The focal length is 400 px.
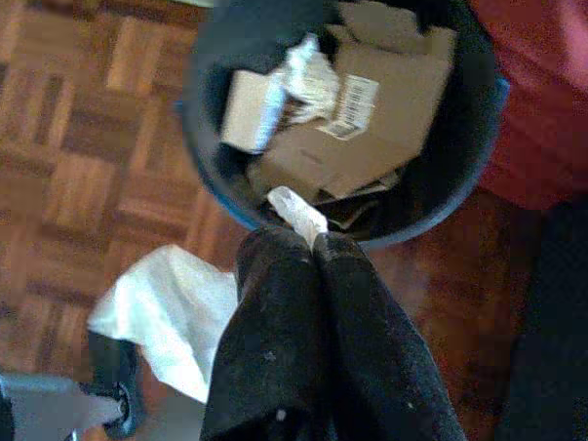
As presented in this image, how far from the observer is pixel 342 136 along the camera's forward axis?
0.47 m

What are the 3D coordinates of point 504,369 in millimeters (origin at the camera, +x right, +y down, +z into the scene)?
(345, 244, 645)

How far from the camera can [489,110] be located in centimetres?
36.3

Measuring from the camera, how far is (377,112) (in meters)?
0.45

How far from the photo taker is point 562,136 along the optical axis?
16.16 inches

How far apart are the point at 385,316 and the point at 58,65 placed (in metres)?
0.77

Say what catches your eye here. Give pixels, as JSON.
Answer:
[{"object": "small white paper scrap", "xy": [296, 211]}]

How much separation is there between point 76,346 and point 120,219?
0.22m

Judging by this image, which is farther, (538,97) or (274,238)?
(538,97)

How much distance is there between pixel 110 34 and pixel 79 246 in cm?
35.6

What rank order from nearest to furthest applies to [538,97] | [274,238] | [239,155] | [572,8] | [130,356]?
[274,238] → [572,8] → [538,97] → [239,155] → [130,356]

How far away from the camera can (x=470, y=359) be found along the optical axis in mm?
652

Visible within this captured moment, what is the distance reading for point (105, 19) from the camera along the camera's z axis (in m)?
0.66

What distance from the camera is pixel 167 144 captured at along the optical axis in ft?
2.14

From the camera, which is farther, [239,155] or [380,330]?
[239,155]

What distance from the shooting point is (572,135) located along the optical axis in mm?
403

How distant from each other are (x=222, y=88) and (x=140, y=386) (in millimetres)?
486

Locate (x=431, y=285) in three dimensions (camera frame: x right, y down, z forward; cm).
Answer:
(22.7, 10.8, 65.4)
